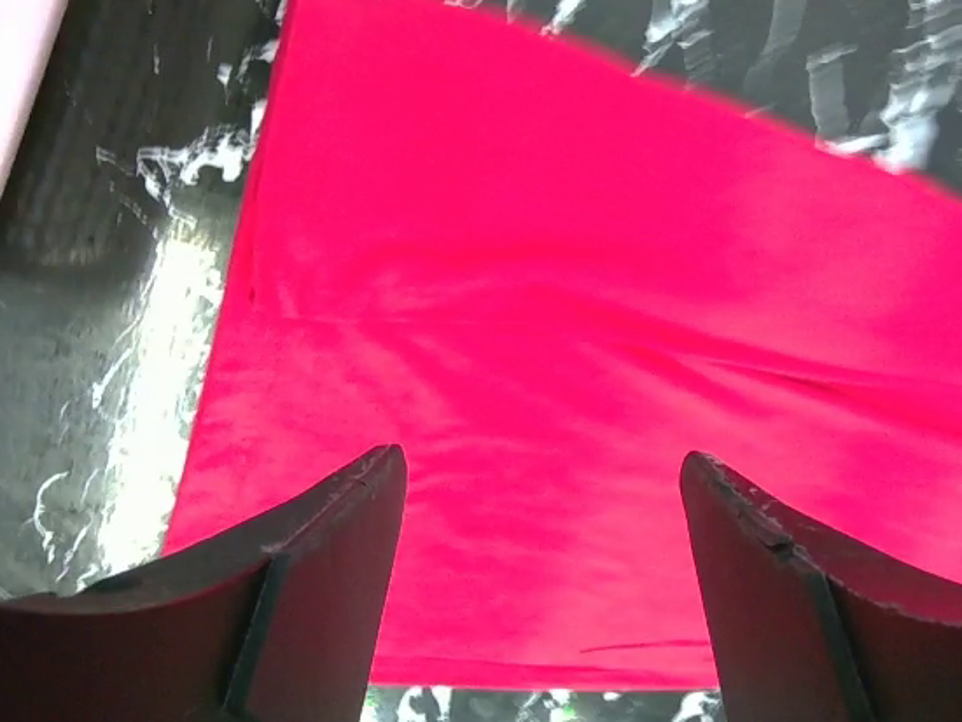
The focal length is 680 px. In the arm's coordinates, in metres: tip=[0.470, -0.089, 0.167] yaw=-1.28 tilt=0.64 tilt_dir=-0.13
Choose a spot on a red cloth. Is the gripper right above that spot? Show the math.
Red cloth: pixel (546, 270)
Spot straight below the gripper: (440, 318)
Gap right in the image ≈ 0.047 m
Gap up in the image ≈ 0.019 m
Image right, in the arm's axes = (cos(yaw), sin(yaw)) = (cos(-1.28), sin(-1.28)) = (0.287, -0.958)
Image up, in the arm's axes = (-sin(yaw), cos(yaw)) = (0.958, 0.287)
Move = gap right · image right + gap up · image up = 0.047 · (0.287, -0.958) + 0.019 · (0.958, 0.287) = (0.032, -0.040) m
Goal = tip + move = (0.470, -0.089) + (0.032, -0.040) = (0.502, -0.129) m
Length of the move = √(0.032² + (-0.040)²) = 0.051 m
Lined up (within 0.02 m)? 0.051 ≥ 0.02, so no
